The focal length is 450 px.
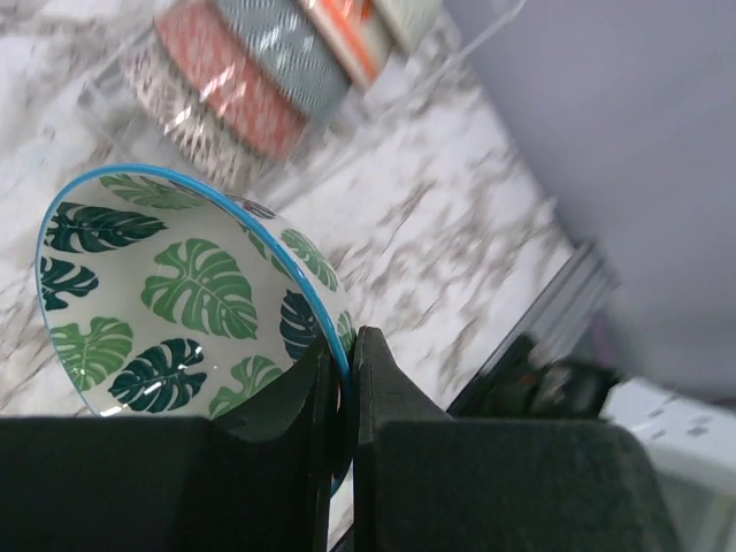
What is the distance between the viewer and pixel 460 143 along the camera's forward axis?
0.56 meters

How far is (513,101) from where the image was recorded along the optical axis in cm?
60.4

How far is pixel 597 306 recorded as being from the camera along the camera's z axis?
65.1cm

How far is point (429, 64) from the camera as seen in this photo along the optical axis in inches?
21.51

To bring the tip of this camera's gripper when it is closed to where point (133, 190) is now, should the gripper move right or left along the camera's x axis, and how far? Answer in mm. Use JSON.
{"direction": "left", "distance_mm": 66}

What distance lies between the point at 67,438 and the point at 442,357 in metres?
0.48

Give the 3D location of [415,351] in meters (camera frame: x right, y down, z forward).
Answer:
(0.046, 0.074, 0.483)

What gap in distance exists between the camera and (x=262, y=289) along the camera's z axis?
0.566 ft

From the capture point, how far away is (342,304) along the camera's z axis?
0.13m

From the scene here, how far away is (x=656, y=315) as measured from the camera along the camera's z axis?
66.3 centimetres

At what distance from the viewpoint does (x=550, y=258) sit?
61.6 centimetres

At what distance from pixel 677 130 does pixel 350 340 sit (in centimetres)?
54.9

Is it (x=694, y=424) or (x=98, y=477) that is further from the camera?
(x=694, y=424)

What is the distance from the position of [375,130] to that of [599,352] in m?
0.44

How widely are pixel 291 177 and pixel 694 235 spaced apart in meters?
0.50

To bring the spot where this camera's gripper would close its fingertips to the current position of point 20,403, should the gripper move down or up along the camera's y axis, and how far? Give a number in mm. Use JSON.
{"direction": "down", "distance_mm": 65}

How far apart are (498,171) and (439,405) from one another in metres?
0.31

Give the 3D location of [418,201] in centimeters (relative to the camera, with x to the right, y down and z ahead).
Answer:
(5.2, -9.1, 50.9)

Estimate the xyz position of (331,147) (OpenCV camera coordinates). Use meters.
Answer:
(-0.041, -0.137, 0.460)

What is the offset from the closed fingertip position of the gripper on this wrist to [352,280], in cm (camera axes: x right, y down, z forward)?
(-1.3, -2.1, 30.5)

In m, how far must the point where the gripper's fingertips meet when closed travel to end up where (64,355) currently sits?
0.11

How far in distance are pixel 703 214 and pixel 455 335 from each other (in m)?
0.34

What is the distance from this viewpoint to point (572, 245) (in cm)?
64.7

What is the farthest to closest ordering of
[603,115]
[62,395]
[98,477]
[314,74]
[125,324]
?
[603,115] → [62,395] → [314,74] → [125,324] → [98,477]

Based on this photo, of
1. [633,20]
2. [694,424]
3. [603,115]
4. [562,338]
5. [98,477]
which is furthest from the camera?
[562,338]

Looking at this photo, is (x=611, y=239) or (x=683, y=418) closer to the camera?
(x=683, y=418)
